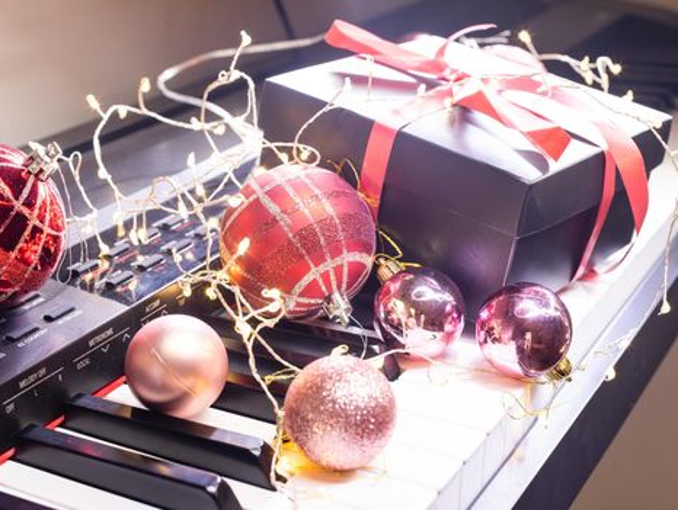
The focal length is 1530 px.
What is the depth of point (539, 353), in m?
0.62
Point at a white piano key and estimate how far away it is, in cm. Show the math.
Pixel: (207, 417)
Opposite edges: (108, 394), (274, 433)
Apparent size = √((274 − 108)² + (433 − 394)²) = 171 px
Real size ≈ 6.6 cm
Distance = focal length × real size ÷ apparent size = 1530 × 6.6 ÷ 171 = 59.1 cm
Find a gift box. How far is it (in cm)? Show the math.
Pixel: (476, 159)
Opposite edges: (264, 95), (645, 212)
Apparent size = √((645 − 264)² + (212 − 95)²) = 399 px
Real size ≈ 17.3 cm
Distance = focal length × real size ÷ apparent size = 1530 × 17.3 ÷ 399 = 66.3 cm
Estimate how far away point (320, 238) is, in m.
0.61
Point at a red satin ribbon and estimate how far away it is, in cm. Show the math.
Pixel: (507, 111)
Opposite edges: (326, 41), (646, 178)
Apparent size = √((646 − 326)² + (178 − 41)²) = 348 px
Real size ≈ 15.5 cm
Distance = focal length × real size ÷ apparent size = 1530 × 15.5 ÷ 348 = 68.1 cm
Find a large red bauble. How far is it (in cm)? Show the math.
Pixel: (298, 238)
Opposite edges: (223, 222), (374, 252)
Apparent size = √((374 − 223)² + (252 − 222)²) = 154 px
Real size ≈ 6.2 cm
Distance = focal length × real size ÷ apparent size = 1530 × 6.2 ÷ 154 = 61.6 cm
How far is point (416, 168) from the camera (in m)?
0.66
